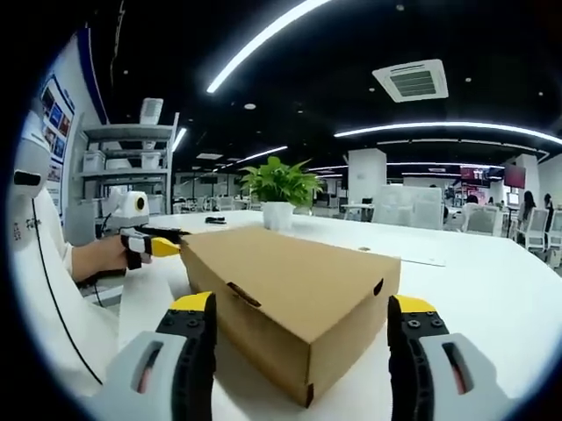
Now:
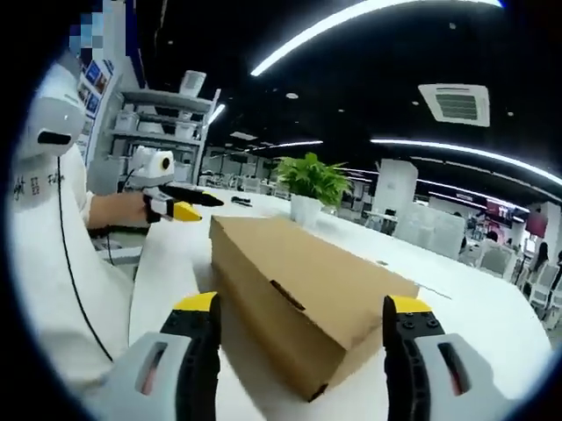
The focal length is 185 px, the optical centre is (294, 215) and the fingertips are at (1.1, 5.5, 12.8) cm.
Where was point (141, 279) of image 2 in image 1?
[125, 313]
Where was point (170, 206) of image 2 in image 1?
[148, 243]
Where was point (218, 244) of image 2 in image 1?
[191, 264]
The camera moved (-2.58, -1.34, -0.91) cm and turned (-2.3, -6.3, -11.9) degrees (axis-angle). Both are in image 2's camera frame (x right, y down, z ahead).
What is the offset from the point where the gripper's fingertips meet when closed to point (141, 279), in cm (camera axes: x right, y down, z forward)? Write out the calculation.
Same point in image 1: (125, 313)
Lens distortion: too large to triangulate
Estimated depth ≈ 19.7 cm
Right of the camera ≈ -23.3 cm
Down from the camera ≈ 9.7 cm
From the fingertips = (right, down, depth) - fingertips = (-23.3, 9.7, 19.7) - (1.1, 5.5, 12.8) = (-24.4, 4.2, 6.9) cm
If I closed now, would that point be between the fingertips? no
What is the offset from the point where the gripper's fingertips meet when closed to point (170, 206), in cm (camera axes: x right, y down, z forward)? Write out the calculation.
Same point in image 1: (148, 243)
Lens distortion: too large to triangulate
Estimated depth ≈ 24.8 cm
Right of the camera ≈ -19.8 cm
Down from the camera ≈ -1.5 cm
From the fingertips = (right, down, depth) - fingertips = (-19.8, -1.5, 24.8) - (1.1, 5.5, 12.8) = (-20.9, -7.0, 12.0) cm
If I closed now, would that point be between the fingertips? no
